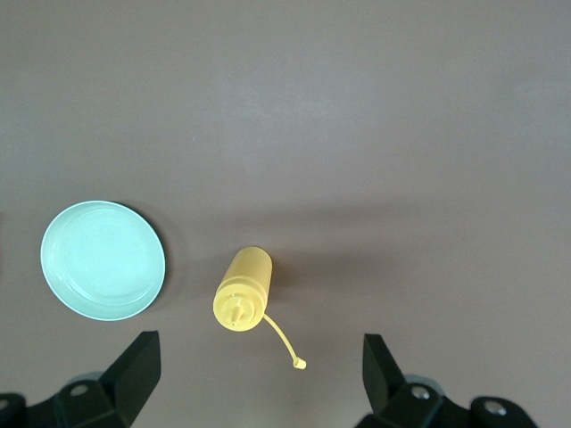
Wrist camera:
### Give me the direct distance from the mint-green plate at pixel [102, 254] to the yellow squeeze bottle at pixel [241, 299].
30.2 cm.

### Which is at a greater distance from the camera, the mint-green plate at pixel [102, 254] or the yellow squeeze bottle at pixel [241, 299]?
The mint-green plate.

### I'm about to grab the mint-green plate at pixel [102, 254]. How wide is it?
19.7 cm.

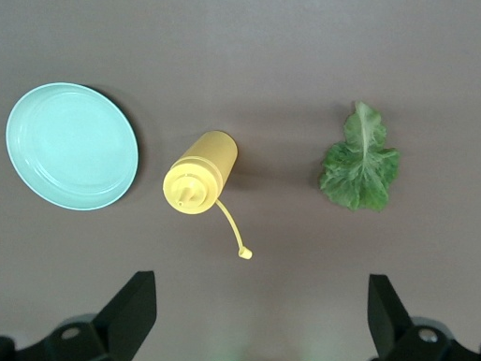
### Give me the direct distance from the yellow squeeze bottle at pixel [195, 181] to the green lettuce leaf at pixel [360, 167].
25.8 cm.

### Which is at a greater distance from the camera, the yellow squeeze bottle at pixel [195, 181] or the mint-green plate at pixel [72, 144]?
The mint-green plate.

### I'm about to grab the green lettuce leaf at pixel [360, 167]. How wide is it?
10.8 cm.

